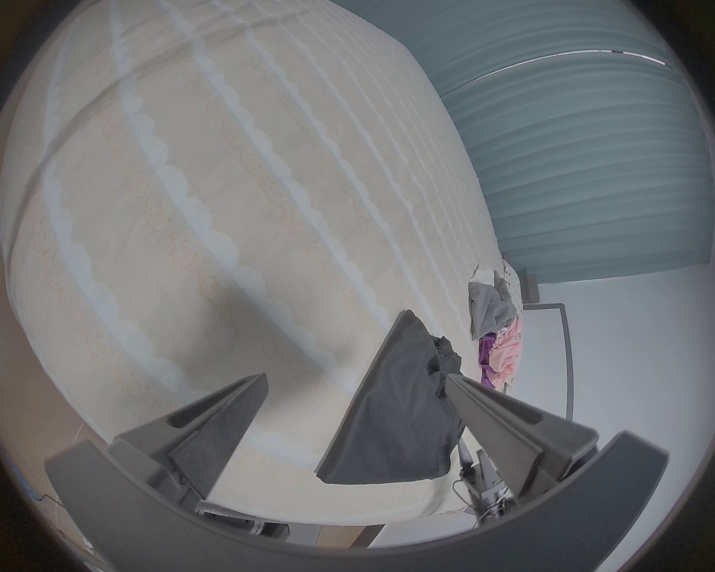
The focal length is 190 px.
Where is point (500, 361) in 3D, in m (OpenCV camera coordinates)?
(0.391, 0.204, 0.434)

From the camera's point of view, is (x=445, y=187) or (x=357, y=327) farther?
(x=445, y=187)

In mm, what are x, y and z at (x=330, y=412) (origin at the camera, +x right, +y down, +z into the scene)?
(-24, 109, 149)

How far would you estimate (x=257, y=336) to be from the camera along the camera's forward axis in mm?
118

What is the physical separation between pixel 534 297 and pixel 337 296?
180.2 cm

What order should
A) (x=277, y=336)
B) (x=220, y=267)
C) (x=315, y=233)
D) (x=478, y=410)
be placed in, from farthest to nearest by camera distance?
(x=315, y=233)
(x=277, y=336)
(x=220, y=267)
(x=478, y=410)

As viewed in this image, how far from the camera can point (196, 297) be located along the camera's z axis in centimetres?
9.3

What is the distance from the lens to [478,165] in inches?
43.78

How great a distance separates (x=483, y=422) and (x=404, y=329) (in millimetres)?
161

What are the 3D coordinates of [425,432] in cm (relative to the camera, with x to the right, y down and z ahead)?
(9.9, 21.4, 23.3)

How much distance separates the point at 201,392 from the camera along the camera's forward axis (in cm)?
8.7

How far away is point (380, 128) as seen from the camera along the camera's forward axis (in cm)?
24.9

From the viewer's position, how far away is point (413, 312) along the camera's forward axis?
0.829ft

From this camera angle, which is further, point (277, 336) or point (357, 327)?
point (357, 327)

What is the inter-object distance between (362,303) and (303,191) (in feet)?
0.38

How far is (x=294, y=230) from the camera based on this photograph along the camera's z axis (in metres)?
0.14

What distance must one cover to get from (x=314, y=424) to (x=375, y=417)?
70 mm

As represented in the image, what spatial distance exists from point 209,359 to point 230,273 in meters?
0.06

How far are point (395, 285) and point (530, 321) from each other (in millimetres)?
1563

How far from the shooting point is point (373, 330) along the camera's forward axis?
0.20m

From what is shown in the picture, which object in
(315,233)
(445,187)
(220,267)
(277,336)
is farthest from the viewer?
(445,187)

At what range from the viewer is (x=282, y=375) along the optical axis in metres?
0.13

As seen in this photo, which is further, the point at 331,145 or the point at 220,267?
the point at 331,145
